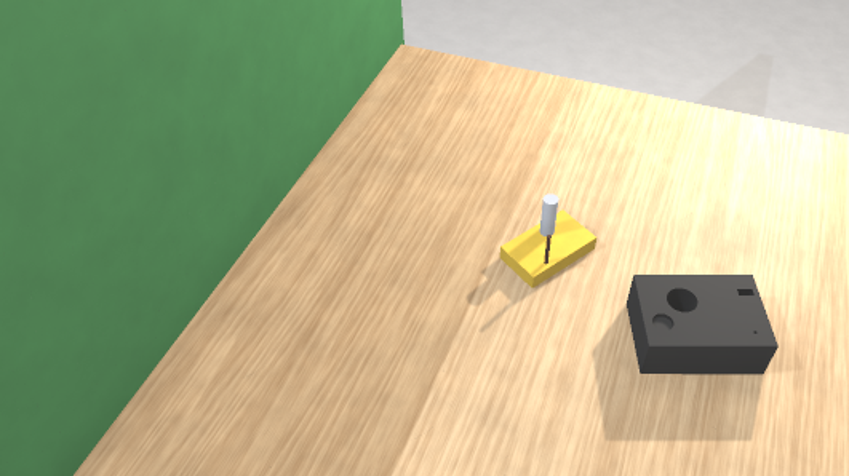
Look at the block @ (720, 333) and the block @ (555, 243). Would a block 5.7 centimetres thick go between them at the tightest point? yes
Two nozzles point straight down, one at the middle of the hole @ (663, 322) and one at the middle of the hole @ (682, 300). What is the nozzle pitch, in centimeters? 4.0
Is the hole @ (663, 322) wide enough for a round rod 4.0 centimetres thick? no
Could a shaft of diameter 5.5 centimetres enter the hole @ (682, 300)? no
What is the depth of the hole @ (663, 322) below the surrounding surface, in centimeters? 0.5
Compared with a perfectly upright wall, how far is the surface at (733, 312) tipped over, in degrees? 90
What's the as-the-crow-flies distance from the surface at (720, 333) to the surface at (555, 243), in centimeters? 22.3
